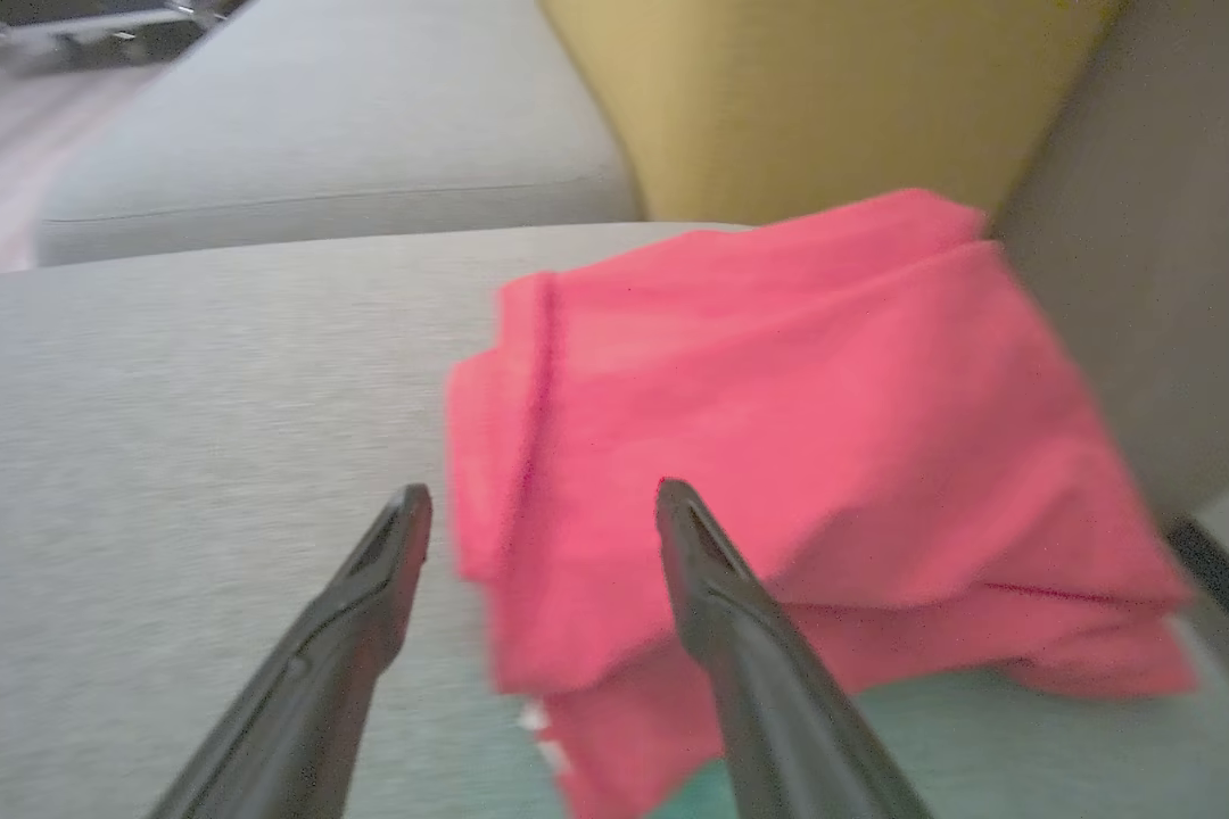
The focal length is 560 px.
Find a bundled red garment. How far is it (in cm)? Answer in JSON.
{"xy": [809, 362], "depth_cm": 15.3}
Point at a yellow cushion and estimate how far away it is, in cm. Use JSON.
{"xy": [793, 106], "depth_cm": 40.8}
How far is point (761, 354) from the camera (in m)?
0.155
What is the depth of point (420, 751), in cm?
14.7
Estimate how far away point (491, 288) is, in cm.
29.4
